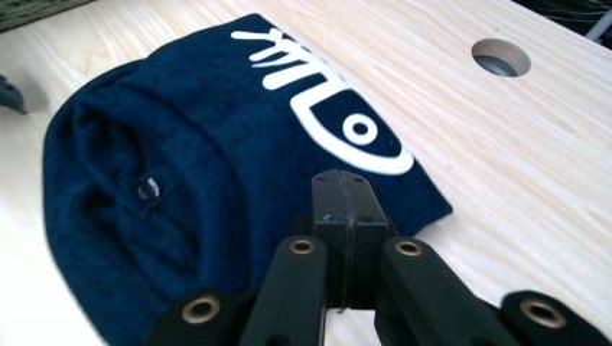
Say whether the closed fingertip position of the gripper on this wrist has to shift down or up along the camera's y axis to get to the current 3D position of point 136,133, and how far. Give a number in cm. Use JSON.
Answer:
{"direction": "up", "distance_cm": 3.0}

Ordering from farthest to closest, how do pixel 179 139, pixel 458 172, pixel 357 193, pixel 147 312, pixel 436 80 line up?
pixel 436 80 > pixel 458 172 > pixel 179 139 > pixel 147 312 > pixel 357 193

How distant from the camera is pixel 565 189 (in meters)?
0.206

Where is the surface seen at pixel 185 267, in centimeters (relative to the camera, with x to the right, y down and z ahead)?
(-6.2, 4.9, 16.1)

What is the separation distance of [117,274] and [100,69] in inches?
7.46

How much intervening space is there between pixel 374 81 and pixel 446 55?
7.2 centimetres

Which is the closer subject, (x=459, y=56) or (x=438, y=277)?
(x=438, y=277)

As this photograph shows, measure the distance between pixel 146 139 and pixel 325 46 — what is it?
170 mm

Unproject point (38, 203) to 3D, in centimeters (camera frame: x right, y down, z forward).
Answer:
(-17.6, 2.1, 20.5)

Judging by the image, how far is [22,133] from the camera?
0.766ft

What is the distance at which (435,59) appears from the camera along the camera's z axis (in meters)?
0.266

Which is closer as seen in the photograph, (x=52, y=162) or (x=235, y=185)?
(x=235, y=185)

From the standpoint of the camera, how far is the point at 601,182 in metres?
0.208

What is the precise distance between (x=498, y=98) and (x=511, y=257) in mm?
127

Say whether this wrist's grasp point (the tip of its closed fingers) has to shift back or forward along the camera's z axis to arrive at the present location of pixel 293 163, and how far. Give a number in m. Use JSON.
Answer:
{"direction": "forward", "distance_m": 0.059}

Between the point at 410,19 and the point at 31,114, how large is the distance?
0.331 m

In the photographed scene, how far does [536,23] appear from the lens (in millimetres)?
289

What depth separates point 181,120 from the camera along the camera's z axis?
7.20 inches

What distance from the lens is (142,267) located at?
0.166 meters

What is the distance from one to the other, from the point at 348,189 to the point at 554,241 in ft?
0.566

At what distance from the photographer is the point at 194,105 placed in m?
0.185

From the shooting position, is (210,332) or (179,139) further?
(179,139)

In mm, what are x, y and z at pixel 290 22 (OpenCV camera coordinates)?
(-14, -140, 292)

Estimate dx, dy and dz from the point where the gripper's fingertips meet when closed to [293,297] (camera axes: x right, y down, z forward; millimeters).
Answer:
(-11, 16, -57)

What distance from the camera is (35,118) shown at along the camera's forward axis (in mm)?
240

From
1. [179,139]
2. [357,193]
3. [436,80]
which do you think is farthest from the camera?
[436,80]

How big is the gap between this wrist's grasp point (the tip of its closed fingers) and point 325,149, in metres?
0.067
